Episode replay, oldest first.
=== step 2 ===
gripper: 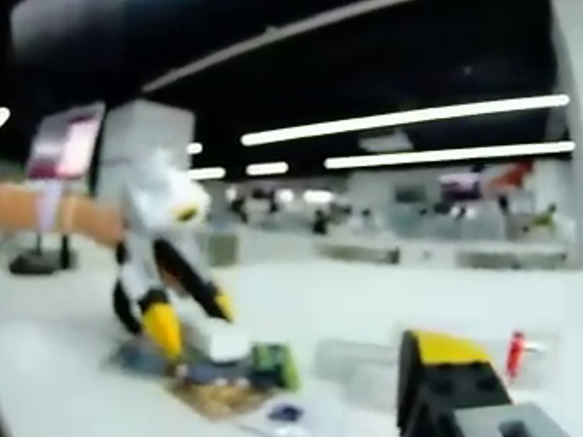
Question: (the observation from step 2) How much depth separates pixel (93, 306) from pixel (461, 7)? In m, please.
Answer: 2.181 metres.

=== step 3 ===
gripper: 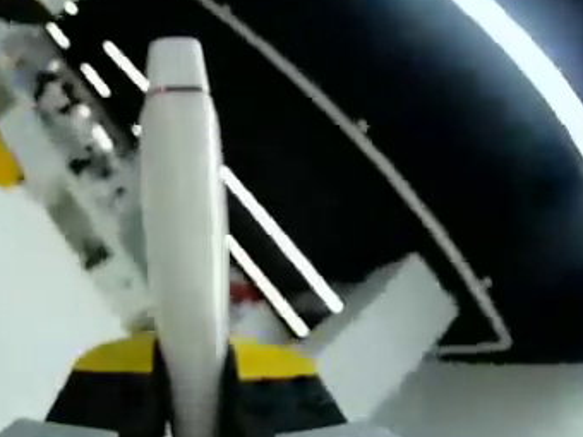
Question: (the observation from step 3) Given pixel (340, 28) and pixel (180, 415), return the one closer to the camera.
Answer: Pixel (180, 415) is closer.

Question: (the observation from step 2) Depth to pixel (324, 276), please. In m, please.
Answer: It's roughly 0.925 metres from the lens.

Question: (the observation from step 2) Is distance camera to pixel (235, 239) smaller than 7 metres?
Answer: Yes.

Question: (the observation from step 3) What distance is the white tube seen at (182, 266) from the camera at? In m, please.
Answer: It's about 0.082 metres away.

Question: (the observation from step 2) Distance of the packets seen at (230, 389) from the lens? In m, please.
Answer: 0.250 metres.

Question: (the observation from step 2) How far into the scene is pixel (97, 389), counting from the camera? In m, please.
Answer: Roughly 0.217 metres.

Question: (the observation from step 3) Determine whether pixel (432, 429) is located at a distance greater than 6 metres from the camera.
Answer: No.

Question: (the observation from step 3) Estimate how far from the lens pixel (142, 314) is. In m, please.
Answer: Close to 2.194 metres.

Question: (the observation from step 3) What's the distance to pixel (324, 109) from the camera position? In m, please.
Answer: Roughly 2.773 metres.

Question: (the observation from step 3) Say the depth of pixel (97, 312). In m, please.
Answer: Roughly 0.764 metres from the viewpoint.

